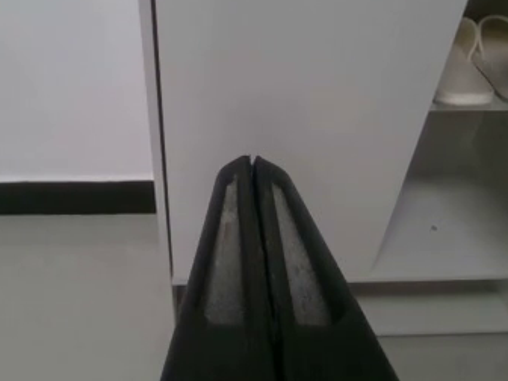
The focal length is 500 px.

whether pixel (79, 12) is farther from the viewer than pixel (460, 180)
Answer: No
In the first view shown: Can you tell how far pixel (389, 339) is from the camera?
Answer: 66.0 centimeters
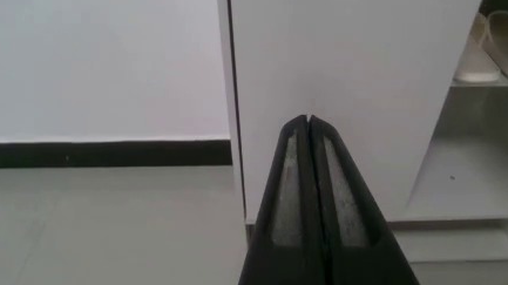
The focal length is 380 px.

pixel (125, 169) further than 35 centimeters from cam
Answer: Yes
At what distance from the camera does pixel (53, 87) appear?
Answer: 68.2 centimeters
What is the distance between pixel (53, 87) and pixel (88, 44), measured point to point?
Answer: 11.6 centimeters
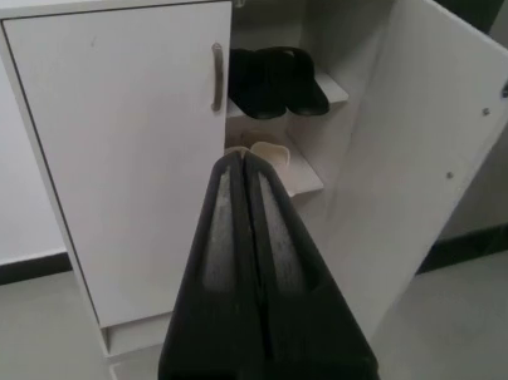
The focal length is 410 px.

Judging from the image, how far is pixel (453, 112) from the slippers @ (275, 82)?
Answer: 24.8 centimeters
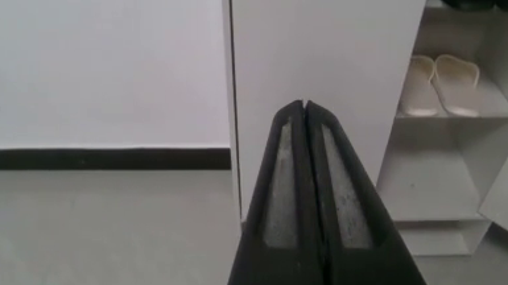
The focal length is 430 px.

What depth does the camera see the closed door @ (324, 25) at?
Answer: 49.4 centimeters
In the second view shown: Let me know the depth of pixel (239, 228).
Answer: 67.9 centimeters
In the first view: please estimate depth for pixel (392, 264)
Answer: 59.0 centimeters
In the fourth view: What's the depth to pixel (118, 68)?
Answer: 82.7 centimeters
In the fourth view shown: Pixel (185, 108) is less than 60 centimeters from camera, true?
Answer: No
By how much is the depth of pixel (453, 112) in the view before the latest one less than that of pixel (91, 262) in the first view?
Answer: 22.1 centimeters
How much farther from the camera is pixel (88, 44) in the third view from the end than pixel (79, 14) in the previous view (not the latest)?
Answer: 26.8 centimeters
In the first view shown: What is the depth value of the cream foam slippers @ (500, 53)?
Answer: 54.2 centimeters
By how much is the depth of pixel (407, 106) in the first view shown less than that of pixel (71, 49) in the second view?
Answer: 22.0 centimeters
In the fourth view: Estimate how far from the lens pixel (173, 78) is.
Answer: 84.2 centimeters
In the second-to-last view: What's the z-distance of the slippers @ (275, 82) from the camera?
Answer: 62.6 centimeters
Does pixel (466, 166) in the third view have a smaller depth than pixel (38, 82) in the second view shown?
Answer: Yes
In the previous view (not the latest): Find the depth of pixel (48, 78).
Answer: 38.4 centimeters
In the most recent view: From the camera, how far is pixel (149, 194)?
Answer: 95.2 centimeters
